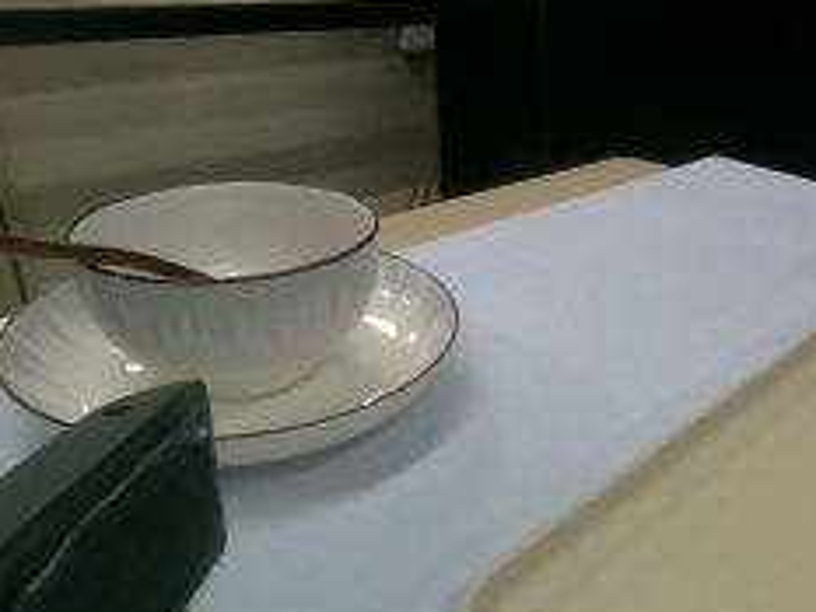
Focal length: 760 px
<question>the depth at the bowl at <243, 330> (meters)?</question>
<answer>0.261 meters, roughly.</answer>
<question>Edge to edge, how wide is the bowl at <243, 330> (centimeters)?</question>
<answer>Probably around 9.9 centimeters.</answer>
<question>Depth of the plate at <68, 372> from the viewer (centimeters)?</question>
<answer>The depth is 30.4 centimeters.</answer>
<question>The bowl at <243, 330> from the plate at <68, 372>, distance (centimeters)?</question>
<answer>Approximately 9.7 centimeters.</answer>
